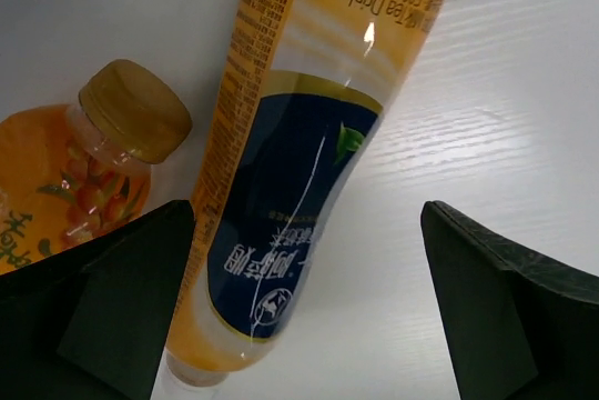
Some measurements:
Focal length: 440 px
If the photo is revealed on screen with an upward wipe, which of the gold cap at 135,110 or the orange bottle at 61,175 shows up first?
the orange bottle
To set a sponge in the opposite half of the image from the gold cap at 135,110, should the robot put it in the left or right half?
right
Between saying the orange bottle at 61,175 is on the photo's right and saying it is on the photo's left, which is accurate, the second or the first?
the second
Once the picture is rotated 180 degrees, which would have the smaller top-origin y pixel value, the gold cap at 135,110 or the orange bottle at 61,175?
the orange bottle
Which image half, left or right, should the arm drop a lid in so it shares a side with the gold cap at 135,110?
left
